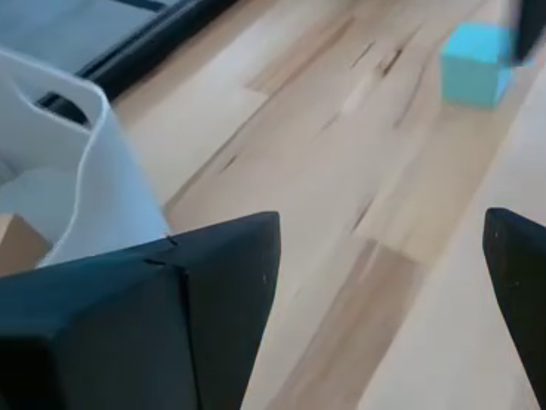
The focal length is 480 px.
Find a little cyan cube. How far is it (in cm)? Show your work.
Position in the image: (475, 64)
Opposite edges: (476, 22), (476, 107)
Apparent span = 107 - 22 = 85 px
Actual span: about 4.4 cm
Distance from the camera = focal length * actual span / apparent span = 480 * 4.4 / 85 = 24.8 cm
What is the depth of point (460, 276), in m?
0.190
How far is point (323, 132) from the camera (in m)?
0.256
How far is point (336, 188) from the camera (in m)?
0.229
